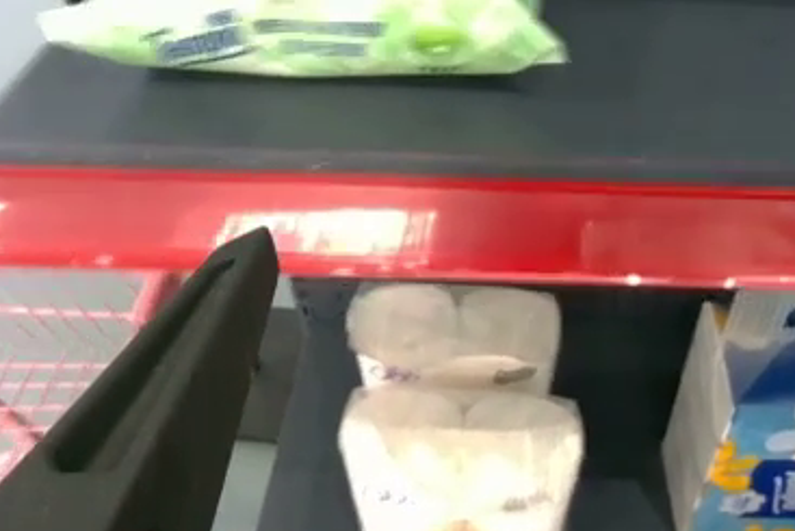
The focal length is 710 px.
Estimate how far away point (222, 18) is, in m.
0.272
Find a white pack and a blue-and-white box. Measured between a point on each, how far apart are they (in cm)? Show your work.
White pack: at (462, 458), depth ≈ 46.9 cm
Blue-and-white box: at (774, 449), depth ≈ 48.6 cm
Difference in the image plane ≈ 21.4 cm
Depth difference = 48.6 - 46.9 = 1.7 cm
Straight-line distance = sqrt(difference in the image plane^2 + depth difference^2) = sqrt(21.4^2 + 1.7^2) = 21.5 cm
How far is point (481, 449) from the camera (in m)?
0.472
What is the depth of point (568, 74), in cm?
30.1
